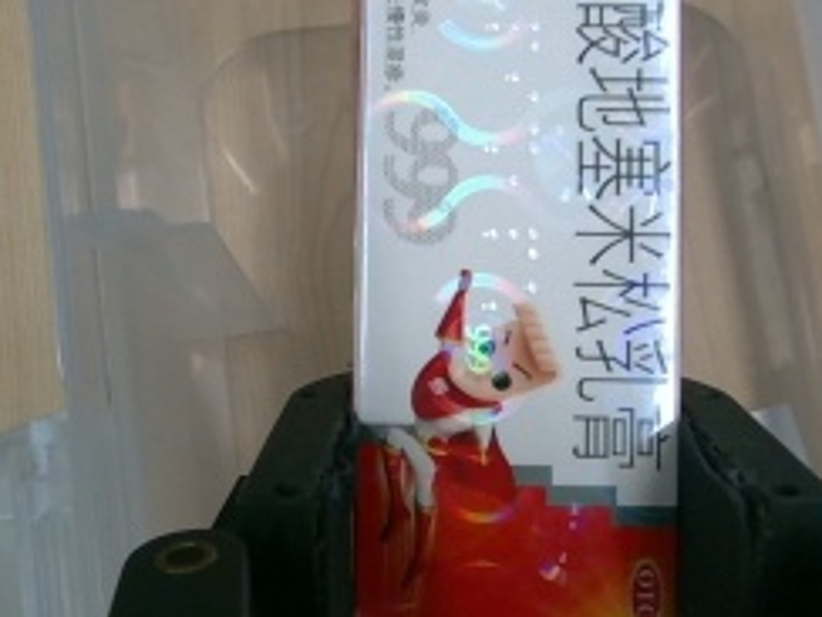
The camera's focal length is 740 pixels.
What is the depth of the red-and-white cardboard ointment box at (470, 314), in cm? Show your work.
Physical size ≈ 3.9 cm
Edges: (357, 313), (678, 316)
Size in pixels = √((678 - 357)² + (316 - 313)²) = 321 px
Depth = focal length · physical size / size in pixels = 740 · 3.9 / 321 = 9.0 cm
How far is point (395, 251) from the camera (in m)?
0.09
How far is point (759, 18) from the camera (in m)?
0.24
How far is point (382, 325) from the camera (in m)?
0.09
